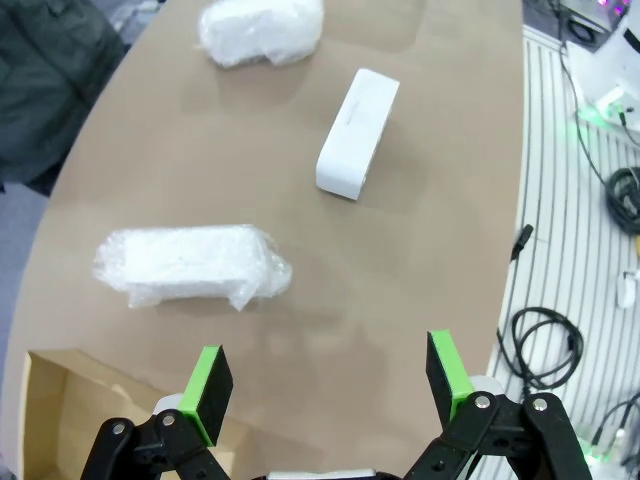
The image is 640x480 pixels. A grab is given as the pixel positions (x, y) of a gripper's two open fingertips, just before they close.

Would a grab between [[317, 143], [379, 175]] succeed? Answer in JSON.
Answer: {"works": true}

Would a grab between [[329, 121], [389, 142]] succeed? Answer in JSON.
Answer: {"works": true}

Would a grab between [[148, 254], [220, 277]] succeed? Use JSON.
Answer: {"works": false, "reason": "too_narrow"}

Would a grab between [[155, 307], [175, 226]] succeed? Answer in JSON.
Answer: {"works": true}

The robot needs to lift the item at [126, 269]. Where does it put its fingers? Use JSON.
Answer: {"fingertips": [[181, 307], [185, 225]]}

